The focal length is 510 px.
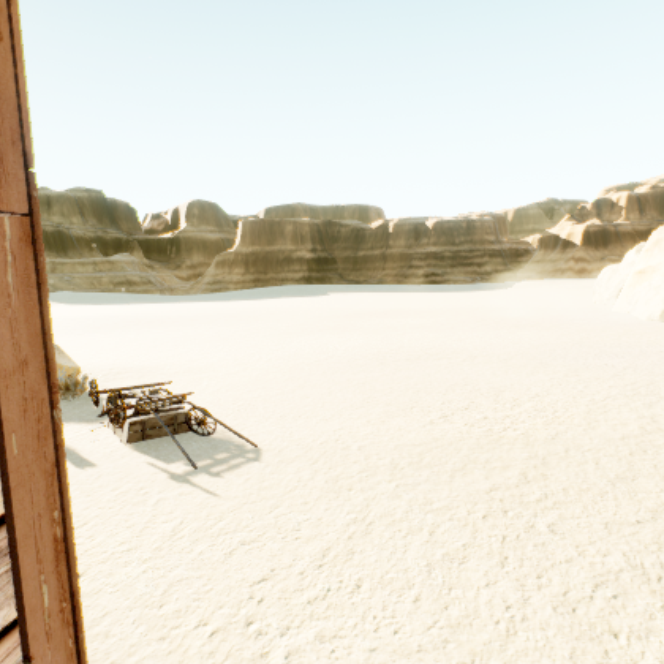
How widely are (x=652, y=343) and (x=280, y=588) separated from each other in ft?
66.7

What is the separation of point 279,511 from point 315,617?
2217 mm

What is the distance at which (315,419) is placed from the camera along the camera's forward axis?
1112cm

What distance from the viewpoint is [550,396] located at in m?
12.7

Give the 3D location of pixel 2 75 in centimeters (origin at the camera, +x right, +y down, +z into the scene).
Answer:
(-75, -58, 111)

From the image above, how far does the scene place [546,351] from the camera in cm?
1943

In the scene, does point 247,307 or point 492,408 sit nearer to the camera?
point 492,408

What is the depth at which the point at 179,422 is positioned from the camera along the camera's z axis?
1018cm

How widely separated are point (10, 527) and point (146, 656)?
390cm

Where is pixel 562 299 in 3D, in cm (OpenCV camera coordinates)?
(2176, -299, 4971)

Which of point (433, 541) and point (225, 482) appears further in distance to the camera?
point (225, 482)

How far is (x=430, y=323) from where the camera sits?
31410mm

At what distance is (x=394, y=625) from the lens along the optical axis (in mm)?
4538

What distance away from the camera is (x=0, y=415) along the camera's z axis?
1.08 m

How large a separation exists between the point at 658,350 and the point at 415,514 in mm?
16439

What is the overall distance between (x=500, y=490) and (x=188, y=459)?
16.3 feet

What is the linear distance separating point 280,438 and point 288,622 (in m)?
5.35

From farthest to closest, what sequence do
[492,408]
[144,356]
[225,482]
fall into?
[144,356], [492,408], [225,482]

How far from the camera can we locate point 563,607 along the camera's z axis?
4.78m

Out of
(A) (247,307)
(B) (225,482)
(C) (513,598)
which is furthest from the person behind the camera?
(A) (247,307)

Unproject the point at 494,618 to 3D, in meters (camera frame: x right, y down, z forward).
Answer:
(1.46, 2.61, 4.62)

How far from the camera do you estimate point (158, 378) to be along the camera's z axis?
1630cm

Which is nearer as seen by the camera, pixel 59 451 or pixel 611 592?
pixel 59 451
